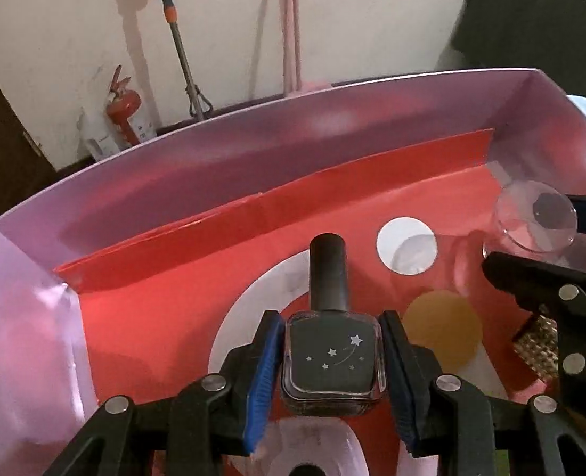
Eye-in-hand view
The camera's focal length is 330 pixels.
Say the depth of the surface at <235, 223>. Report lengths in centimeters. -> 15.3
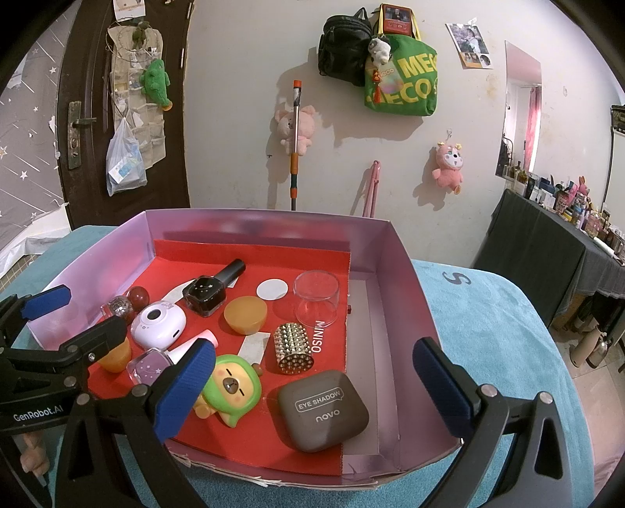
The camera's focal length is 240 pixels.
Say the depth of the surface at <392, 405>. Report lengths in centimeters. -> 14.3
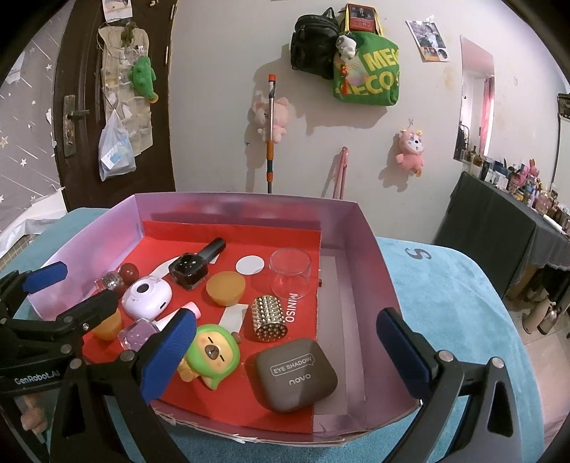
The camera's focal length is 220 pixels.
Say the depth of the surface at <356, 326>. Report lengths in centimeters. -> 17.7
